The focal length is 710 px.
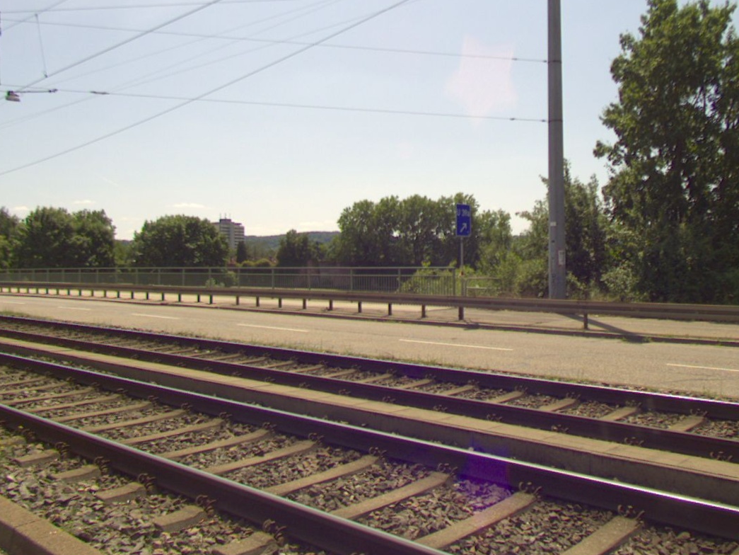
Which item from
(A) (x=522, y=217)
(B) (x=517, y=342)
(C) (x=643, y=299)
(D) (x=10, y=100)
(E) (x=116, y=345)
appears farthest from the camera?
(D) (x=10, y=100)

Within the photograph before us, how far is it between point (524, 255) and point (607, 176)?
426 cm

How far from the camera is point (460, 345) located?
49.1 ft

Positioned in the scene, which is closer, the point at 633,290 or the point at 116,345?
the point at 116,345

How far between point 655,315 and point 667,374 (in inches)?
224

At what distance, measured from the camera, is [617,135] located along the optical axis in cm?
2531

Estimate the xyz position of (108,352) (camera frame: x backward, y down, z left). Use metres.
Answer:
(-11.82, 1.19, 4.25)

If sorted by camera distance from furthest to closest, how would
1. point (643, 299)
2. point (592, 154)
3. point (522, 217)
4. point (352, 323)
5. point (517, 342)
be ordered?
point (592, 154) > point (522, 217) > point (352, 323) > point (643, 299) > point (517, 342)

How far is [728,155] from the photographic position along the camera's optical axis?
840 inches

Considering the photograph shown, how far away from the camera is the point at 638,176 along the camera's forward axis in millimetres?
22689

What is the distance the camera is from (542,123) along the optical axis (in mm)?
21870

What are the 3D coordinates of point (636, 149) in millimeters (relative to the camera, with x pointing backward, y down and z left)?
(-23544, -4233, -9141)

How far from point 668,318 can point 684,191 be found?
8.90 metres

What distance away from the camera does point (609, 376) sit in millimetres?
10069

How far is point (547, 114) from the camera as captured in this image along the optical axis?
72.1 feet

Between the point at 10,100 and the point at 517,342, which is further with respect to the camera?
the point at 10,100

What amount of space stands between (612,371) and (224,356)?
6.29 meters

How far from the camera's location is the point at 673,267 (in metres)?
19.4

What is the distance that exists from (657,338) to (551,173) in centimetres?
789

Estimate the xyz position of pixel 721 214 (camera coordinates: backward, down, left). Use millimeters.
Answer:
(-22421, -2009, -11490)

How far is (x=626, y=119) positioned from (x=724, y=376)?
19.4 m

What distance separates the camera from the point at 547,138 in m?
21.9

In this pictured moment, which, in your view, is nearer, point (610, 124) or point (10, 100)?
point (610, 124)
